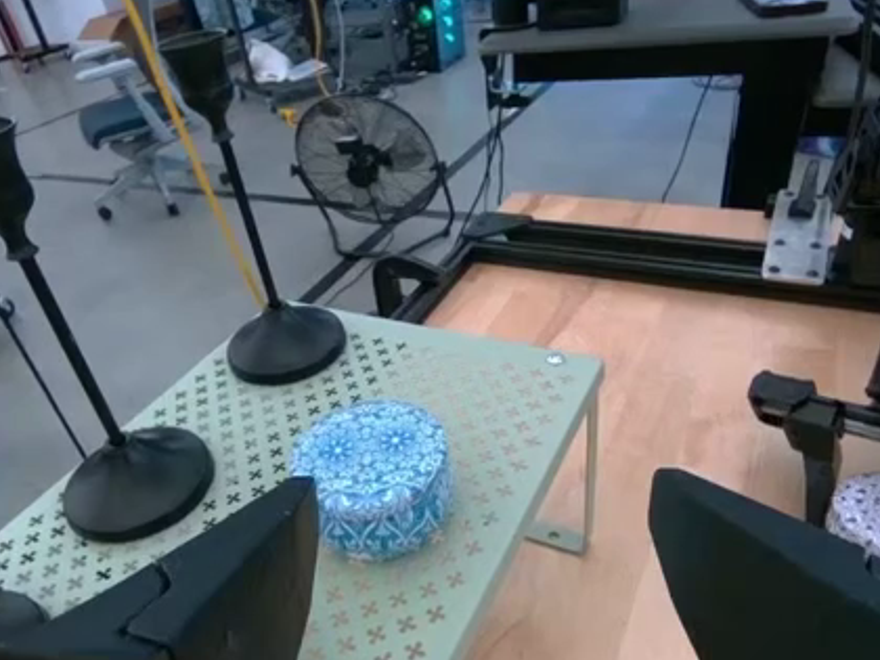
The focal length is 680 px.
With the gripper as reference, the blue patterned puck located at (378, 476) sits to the left.
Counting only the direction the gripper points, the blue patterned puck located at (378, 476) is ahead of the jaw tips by 12.7 centimeters.
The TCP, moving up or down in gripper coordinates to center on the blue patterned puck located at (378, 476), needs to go 6.5 centimeters down.
